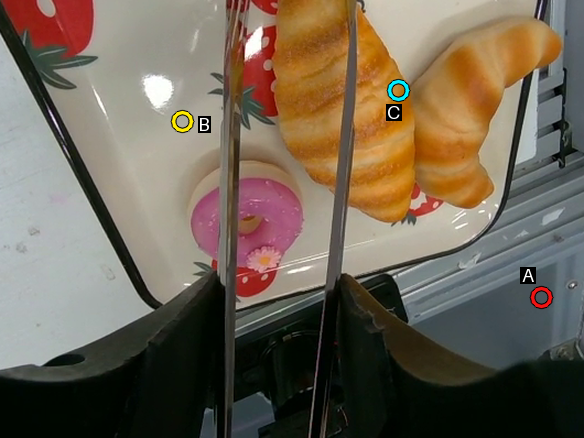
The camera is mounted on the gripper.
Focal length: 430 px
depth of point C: 20.6 cm.
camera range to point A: 42.3 cm.
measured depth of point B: 24.0 cm.
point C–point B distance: 11.6 cm.
